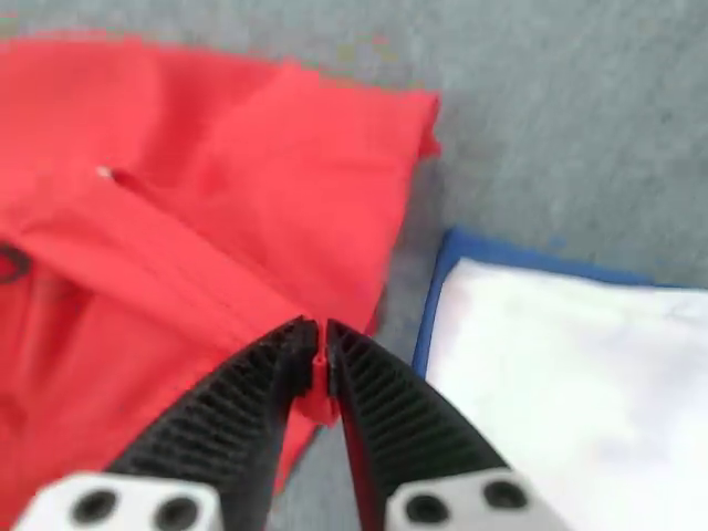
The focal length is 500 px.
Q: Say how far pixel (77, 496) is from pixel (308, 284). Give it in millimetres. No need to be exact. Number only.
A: 134
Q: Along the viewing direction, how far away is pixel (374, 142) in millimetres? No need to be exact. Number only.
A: 200
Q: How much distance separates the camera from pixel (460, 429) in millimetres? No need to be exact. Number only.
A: 91
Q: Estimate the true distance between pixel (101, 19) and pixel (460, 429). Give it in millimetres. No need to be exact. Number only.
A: 217
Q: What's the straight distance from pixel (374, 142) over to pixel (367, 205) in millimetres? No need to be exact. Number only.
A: 26
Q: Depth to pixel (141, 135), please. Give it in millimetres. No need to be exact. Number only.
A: 200
